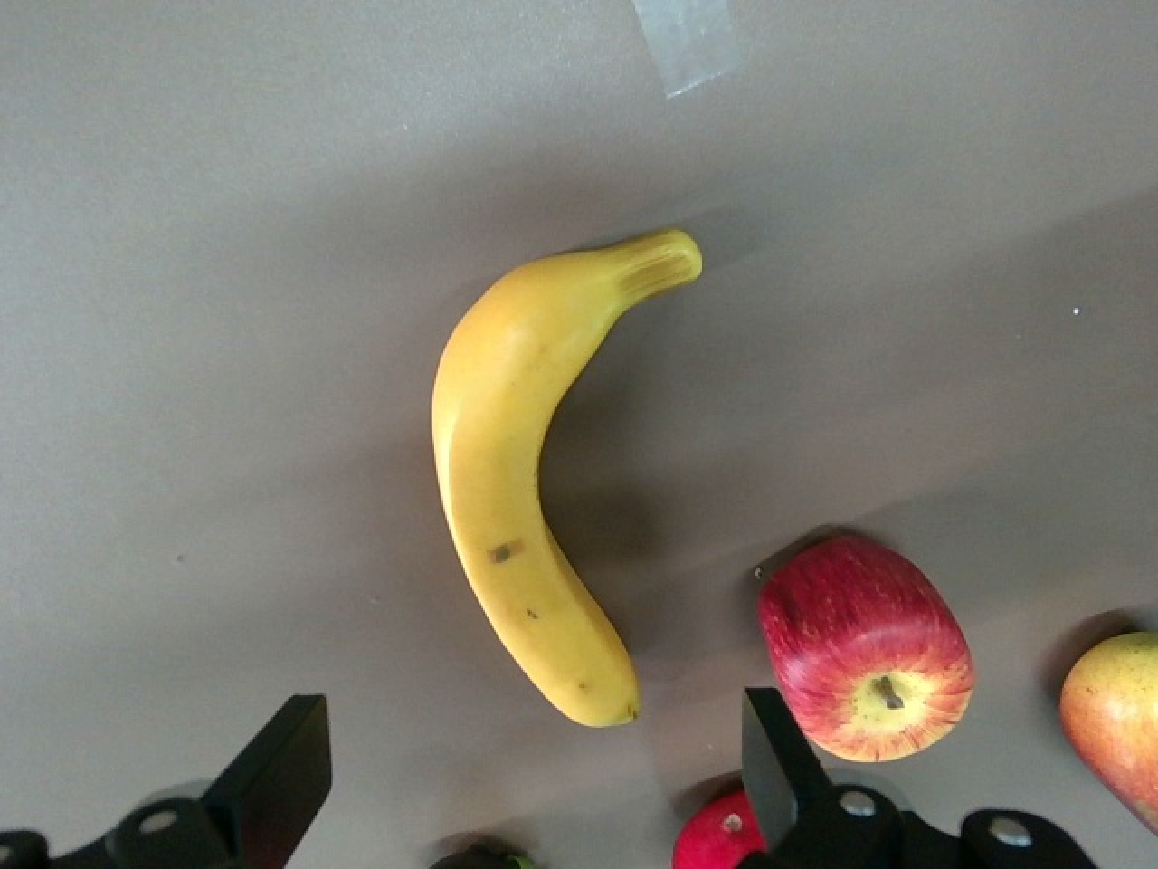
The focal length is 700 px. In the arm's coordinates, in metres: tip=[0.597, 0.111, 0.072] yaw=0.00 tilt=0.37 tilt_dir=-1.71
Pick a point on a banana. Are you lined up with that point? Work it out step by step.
Banana: at (536, 326)
Spot straight below the gripper: (556, 589)
Offset right in the picture ~ -0.002 m
Offset up in the picture ~ 0.078 m
Picture right, in the arm's axes = (cos(yaw), sin(yaw)) = (cos(0.00), sin(0.00)) = (1.000, 0.000)
Picture up, in the arm's axes = (-sin(yaw), cos(yaw)) = (0.000, 1.000)
Move = offset right * picture right + offset up * picture up = -0.002 * (1.000, 0.000) + 0.078 * (0.000, 1.000) = (-0.002, 0.078) m
New position = tip + move = (0.597, 0.111) + (-0.002, 0.078) = (0.595, 0.189) m
Length of the move = sqrt((-0.002)**2 + 0.078**2) = 0.078 m
Lined up (within 0.02 m)? 0.078 >= 0.02, so no
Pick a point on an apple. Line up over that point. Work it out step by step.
Apple: at (871, 656)
Spot straight below the gripper: (556, 589)
Offset right in the picture ~ 0.090 m
Offset up in the picture ~ -0.017 m
Picture right, in the arm's axes = (cos(yaw), sin(yaw)) = (cos(0.00), sin(0.00)) = (1.000, 0.000)
Picture up, in the arm's axes = (-sin(yaw), cos(yaw)) = (0.000, 1.000)
Move = offset right * picture right + offset up * picture up = 0.090 * (1.000, 0.000) + (-0.017) * (0.000, 1.000) = (0.090, -0.017) m
New position = tip + move = (0.597, 0.111) + (0.090, -0.017) = (0.687, 0.094) m
Length of the move = sqrt(0.090**2 + (-0.017)**2) = 0.092 m
Lined up before the move (within 0.02 m)? 0.092 >= 0.02, so no
